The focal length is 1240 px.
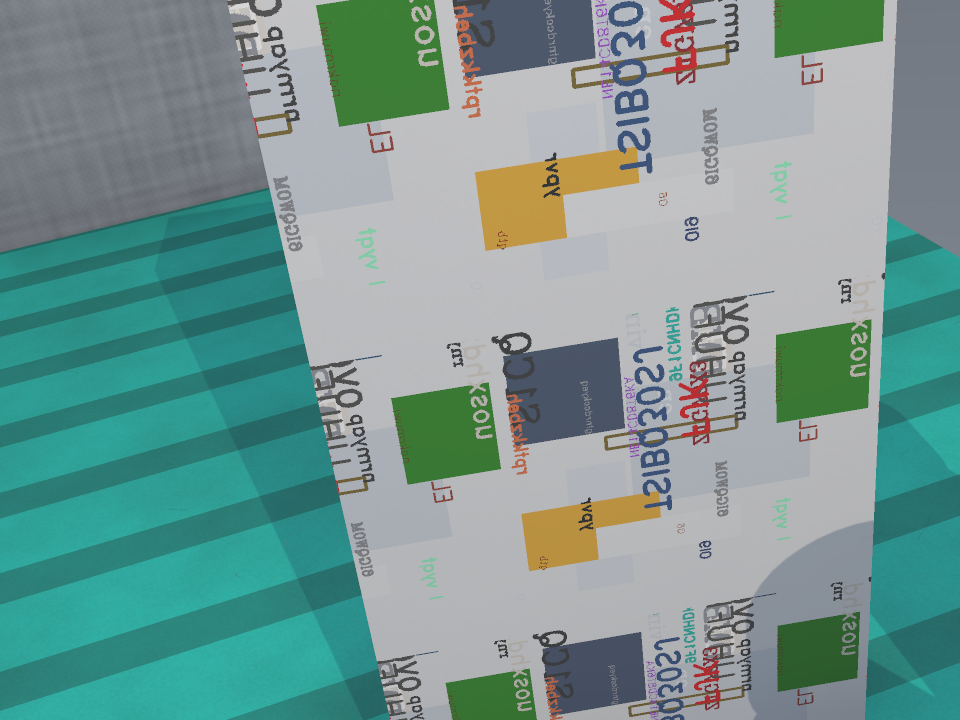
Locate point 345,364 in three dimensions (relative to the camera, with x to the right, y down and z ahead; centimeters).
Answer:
(-2.1, 0.1, 19.4)

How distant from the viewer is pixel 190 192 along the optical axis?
21.94 inches

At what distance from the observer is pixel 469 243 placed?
0.186 m

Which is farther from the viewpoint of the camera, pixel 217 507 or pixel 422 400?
pixel 217 507

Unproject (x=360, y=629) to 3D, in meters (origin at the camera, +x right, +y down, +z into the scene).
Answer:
(-0.029, 0.066, 0.304)

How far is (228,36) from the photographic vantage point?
532 millimetres

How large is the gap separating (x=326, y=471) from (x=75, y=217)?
24.4 centimetres

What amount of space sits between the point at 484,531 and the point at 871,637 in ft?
0.379

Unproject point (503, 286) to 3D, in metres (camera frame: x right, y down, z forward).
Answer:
(0.004, -0.011, 0.191)

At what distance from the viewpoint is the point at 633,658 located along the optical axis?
232 mm

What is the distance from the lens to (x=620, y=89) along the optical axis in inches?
6.97

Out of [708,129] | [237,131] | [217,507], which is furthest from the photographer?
[237,131]

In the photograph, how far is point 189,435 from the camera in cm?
39.2

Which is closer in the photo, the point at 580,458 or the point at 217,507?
the point at 580,458

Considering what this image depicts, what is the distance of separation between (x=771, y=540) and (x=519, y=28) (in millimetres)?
104

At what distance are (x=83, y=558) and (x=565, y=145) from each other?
0.726ft

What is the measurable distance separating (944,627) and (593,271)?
0.478ft

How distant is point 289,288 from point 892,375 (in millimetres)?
224

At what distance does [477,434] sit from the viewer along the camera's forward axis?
0.668 ft

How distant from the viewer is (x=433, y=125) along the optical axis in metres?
0.177

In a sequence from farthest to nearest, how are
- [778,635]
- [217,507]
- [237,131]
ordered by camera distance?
[237,131], [217,507], [778,635]

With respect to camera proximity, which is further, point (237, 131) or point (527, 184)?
point (237, 131)

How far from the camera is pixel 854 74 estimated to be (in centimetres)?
18.0
